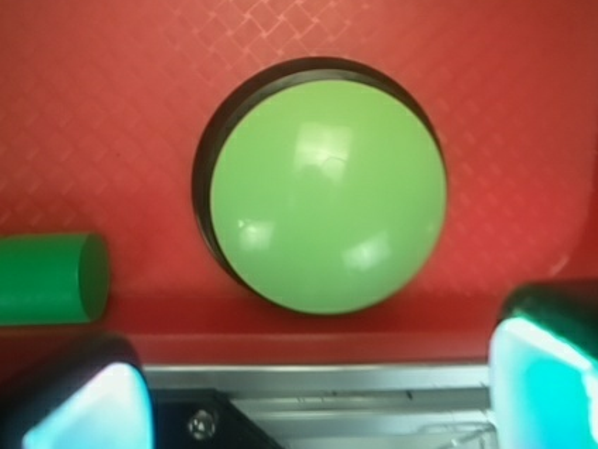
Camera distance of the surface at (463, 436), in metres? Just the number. 0.182
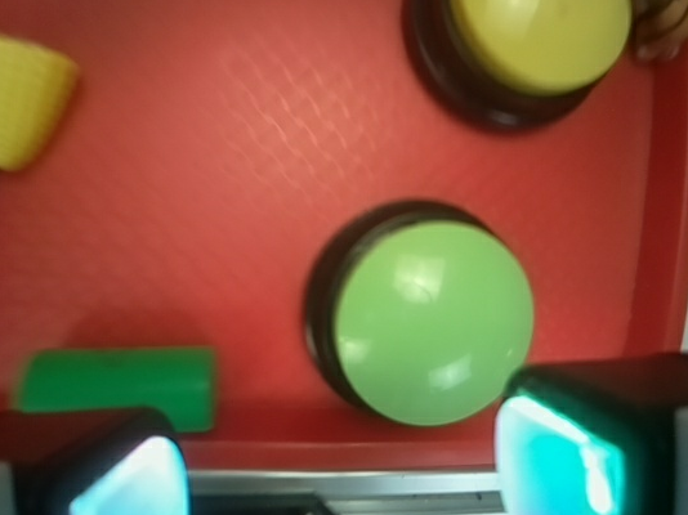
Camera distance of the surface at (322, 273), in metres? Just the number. 0.161
